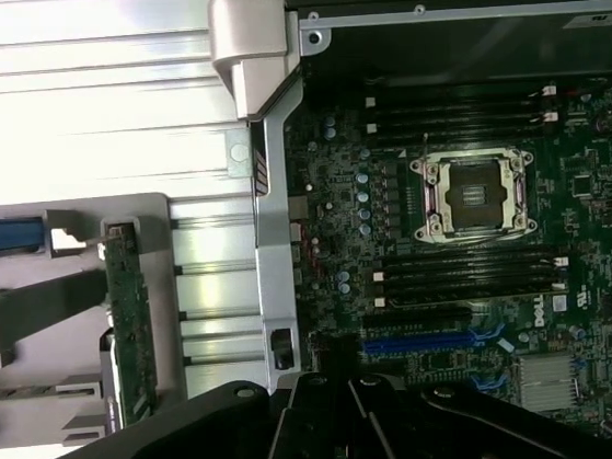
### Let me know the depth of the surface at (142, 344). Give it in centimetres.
32.9

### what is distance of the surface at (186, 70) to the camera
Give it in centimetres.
36.2

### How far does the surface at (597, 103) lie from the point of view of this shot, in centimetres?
34.9

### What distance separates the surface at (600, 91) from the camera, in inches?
13.7

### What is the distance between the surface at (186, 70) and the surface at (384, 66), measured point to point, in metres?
0.170

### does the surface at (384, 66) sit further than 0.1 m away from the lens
Yes.

